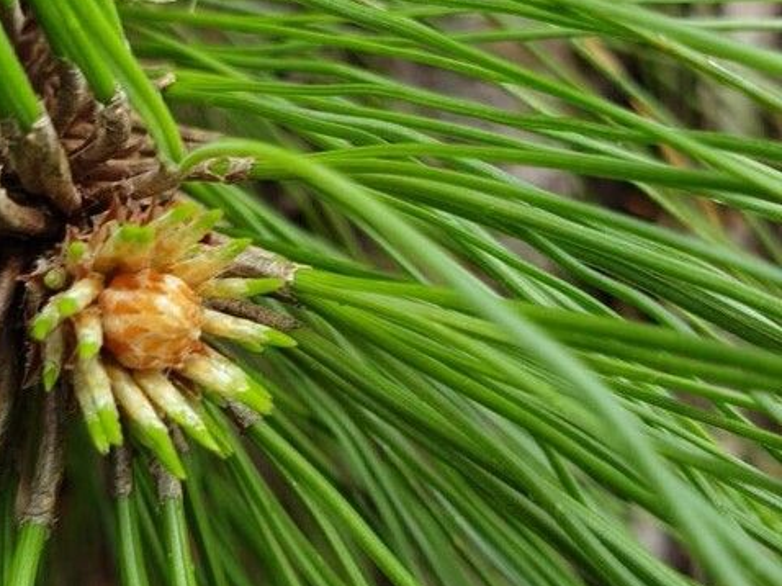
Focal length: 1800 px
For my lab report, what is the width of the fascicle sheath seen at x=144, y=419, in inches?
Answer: about 0.1 inches
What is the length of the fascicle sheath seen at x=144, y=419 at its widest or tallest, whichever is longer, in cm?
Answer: about 1.4 centimetres
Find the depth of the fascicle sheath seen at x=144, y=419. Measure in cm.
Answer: about 18.7 centimetres
